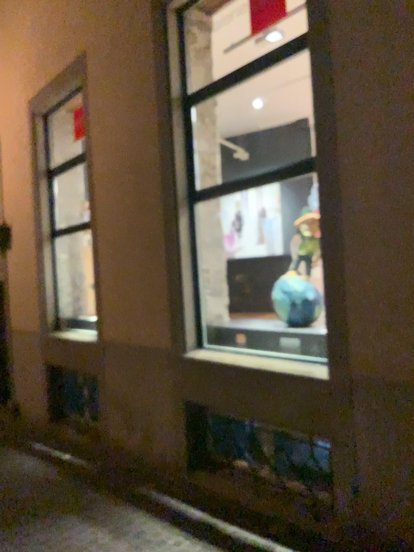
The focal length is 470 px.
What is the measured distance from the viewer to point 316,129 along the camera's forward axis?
2.88 meters

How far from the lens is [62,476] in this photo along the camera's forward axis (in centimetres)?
446

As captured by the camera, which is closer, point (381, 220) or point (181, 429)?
point (381, 220)

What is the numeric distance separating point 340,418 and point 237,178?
199 cm

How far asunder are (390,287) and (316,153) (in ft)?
3.05

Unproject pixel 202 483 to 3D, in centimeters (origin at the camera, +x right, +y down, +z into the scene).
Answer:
(-3, 176, 386)

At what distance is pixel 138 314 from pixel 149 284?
37 centimetres

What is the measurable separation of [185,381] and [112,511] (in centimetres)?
115

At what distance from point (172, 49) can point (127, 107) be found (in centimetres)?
75

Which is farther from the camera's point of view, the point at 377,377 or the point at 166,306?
the point at 166,306

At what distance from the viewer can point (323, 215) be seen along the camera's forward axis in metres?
2.88

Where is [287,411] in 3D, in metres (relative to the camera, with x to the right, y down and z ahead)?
(0.55, 0.96, 3.16)

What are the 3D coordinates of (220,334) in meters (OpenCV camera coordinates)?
(0.12, 0.58, 4.20)

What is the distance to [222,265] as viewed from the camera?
15.5 ft

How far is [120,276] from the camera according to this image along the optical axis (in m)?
4.81

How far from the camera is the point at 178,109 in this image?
4125 mm

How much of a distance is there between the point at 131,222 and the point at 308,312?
1981 millimetres

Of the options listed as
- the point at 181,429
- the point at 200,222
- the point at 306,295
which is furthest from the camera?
the point at 200,222

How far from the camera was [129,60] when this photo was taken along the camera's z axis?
4.58 m

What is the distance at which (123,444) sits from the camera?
15.9 ft

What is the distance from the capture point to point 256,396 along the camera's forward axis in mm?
3373

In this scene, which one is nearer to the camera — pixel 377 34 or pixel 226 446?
pixel 377 34

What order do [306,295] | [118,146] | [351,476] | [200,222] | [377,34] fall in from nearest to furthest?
[377,34]
[351,476]
[306,295]
[200,222]
[118,146]
